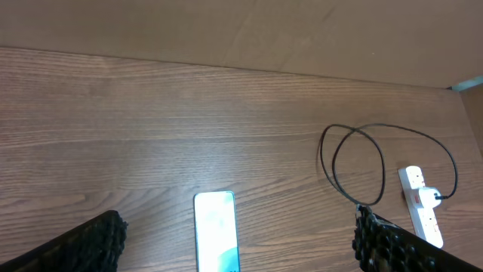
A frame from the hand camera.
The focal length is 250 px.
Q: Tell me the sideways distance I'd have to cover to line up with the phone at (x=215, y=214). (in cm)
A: Something like 4.9 centimeters left.
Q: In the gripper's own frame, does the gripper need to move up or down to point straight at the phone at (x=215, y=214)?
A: Shift down.
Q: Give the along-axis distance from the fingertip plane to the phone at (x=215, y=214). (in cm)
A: The phone at (x=215, y=214) is 27.2 centimeters ahead.
